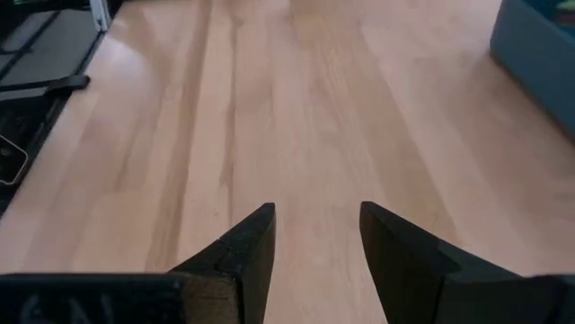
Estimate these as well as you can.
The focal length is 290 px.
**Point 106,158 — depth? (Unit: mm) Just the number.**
322

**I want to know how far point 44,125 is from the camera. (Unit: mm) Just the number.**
366

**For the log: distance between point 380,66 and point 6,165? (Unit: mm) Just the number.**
447

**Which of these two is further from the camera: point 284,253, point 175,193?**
point 175,193

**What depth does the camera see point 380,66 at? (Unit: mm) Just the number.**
375

